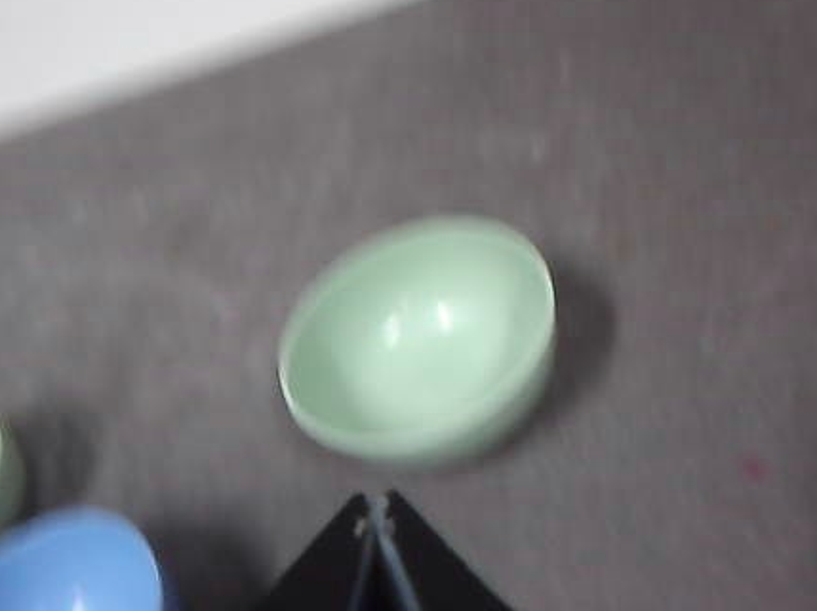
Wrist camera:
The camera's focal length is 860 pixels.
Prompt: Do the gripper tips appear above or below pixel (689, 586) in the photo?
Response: Above.

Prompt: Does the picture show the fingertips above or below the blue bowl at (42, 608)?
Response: Above.

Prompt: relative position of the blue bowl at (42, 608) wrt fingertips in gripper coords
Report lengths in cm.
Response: left 16.3, down 20.0 and forward 23.4

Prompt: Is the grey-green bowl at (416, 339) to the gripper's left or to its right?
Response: right

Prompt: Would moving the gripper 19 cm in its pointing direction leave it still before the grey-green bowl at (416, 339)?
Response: Yes.

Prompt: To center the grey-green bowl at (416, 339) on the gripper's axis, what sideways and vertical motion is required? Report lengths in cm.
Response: right 2.1 and down 8.2

